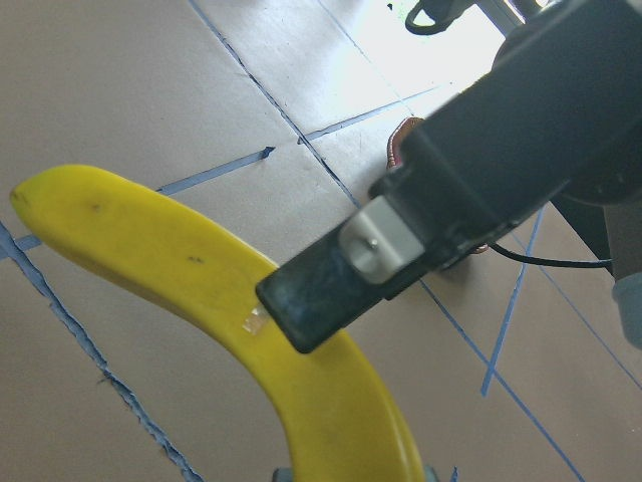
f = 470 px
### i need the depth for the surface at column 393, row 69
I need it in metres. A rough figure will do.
about 1.02 m

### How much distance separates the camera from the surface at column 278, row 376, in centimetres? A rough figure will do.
about 18 cm

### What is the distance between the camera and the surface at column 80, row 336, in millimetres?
about 315 mm

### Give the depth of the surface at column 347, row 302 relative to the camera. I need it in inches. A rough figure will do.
about 5 in

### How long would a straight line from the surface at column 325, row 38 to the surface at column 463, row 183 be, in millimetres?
about 829 mm

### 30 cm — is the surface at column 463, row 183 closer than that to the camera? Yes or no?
yes

